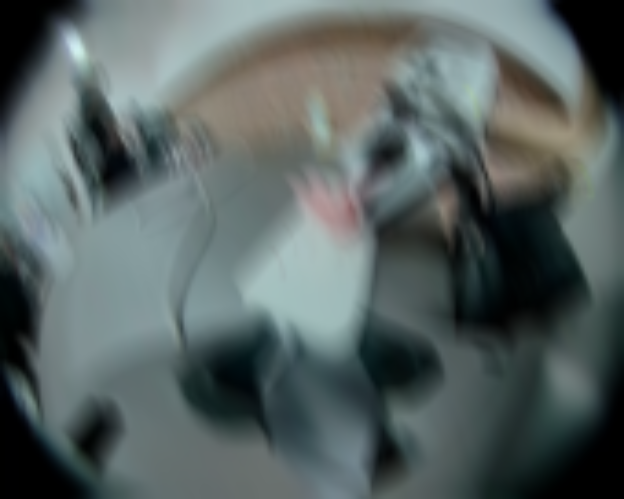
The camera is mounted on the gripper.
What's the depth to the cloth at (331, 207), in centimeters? Around 14.6 centimetres
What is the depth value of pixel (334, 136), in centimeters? Around 68.5 centimetres
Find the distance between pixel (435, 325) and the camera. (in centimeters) Around 11.1 centimetres
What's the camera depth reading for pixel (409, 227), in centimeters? Around 21.7 centimetres
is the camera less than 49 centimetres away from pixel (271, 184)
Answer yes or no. Yes
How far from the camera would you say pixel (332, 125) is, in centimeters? Around 65.1 centimetres
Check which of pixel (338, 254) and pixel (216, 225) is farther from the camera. Pixel (216, 225)
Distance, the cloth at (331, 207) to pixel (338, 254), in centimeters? Around 5.2 centimetres
